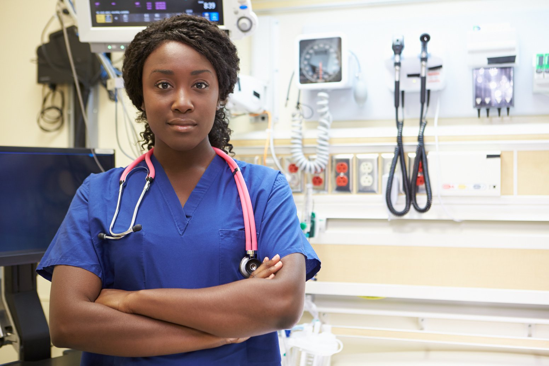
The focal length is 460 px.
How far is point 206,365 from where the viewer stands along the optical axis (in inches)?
35.8

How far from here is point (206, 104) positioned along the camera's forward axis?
38.3 inches

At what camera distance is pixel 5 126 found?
235cm

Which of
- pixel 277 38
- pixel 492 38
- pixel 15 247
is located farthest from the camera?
pixel 277 38

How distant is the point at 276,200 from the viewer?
1032mm

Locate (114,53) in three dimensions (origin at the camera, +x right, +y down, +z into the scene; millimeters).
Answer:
(-771, -625, 2223)

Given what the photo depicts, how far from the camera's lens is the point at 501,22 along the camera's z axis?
183 centimetres

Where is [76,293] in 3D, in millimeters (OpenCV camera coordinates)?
(-383, 215, 895)

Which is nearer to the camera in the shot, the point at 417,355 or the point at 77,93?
the point at 417,355

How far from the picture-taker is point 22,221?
147cm

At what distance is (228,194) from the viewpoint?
1037mm

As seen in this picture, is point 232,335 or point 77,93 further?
point 77,93

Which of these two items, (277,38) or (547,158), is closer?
(547,158)

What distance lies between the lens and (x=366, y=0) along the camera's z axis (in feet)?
6.49

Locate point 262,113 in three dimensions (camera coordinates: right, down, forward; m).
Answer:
(-0.05, -0.31, 2.06)

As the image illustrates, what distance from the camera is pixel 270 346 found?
0.99m

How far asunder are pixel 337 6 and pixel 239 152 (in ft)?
2.54

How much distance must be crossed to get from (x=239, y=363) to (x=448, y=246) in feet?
3.82

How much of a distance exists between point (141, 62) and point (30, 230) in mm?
808

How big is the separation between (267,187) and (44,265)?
1.63 ft

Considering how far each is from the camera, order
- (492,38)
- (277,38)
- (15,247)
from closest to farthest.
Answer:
(15,247), (492,38), (277,38)

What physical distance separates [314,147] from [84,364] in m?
1.26

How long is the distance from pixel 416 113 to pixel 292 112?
53 centimetres
